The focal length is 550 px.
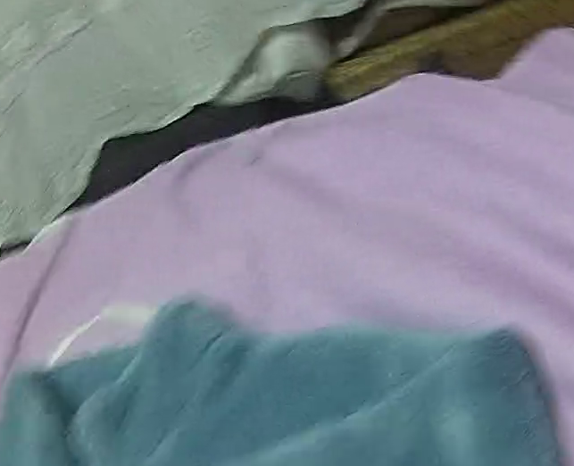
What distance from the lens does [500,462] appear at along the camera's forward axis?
0.13m

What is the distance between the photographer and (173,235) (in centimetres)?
34.0

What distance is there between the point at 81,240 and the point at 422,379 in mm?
352

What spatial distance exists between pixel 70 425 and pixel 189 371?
79 mm

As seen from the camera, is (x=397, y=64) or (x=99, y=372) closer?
(x=99, y=372)

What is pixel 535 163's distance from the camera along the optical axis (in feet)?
0.66

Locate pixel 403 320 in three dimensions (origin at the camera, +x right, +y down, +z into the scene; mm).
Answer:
(42, 31, 192)

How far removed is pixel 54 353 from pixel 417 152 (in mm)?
267

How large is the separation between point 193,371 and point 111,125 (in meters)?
0.41

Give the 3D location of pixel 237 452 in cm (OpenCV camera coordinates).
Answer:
(-1.8, 7.6, 18.2)

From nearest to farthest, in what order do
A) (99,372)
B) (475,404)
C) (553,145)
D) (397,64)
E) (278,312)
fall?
(475,404) → (553,145) → (278,312) → (99,372) → (397,64)

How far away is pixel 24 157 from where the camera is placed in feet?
1.95

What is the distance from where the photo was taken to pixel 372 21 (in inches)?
17.82

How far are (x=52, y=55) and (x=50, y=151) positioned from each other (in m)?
0.12

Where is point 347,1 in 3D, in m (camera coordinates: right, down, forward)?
(0.048, -0.200, 0.438)

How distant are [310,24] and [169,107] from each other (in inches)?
6.59

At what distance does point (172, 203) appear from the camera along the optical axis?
1.211 feet

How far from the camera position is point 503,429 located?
0.13 metres

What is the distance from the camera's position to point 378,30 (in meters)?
0.46

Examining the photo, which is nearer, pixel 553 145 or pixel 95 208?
pixel 553 145

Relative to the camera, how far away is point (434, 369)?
16.1 cm

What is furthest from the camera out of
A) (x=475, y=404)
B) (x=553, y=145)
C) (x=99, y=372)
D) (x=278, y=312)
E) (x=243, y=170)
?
(x=243, y=170)

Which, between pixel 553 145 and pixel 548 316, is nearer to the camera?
pixel 548 316
